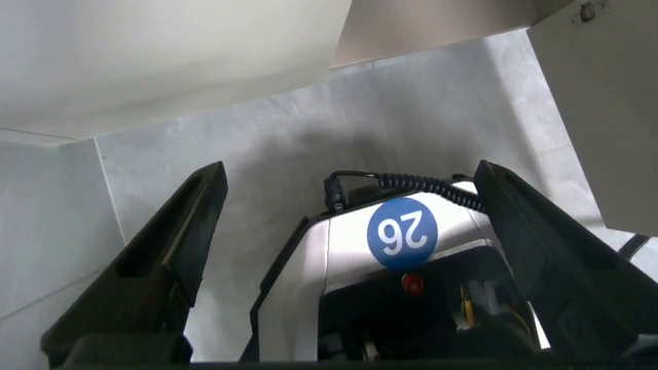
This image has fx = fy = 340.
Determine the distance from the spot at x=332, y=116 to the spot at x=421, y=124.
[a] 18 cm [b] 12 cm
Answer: a
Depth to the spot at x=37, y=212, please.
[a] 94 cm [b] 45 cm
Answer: b
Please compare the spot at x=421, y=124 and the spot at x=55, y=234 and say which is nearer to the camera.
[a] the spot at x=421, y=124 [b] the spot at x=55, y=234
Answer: b
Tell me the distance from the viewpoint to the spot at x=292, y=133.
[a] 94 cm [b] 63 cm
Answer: b
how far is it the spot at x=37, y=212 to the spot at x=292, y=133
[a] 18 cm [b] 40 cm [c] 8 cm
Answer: b
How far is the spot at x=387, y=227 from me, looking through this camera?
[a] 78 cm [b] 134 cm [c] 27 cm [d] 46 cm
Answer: d
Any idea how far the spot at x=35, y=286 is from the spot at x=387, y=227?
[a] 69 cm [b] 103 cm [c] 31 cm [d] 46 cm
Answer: d
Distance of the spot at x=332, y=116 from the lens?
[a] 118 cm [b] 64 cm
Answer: b
